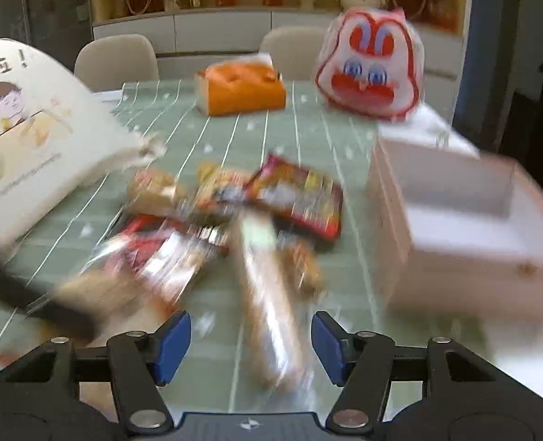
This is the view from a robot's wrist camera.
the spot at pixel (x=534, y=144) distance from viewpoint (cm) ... 173.3
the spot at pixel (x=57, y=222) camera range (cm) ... 33.1
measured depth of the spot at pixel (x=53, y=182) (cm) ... 33.3
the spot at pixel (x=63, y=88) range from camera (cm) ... 36.2
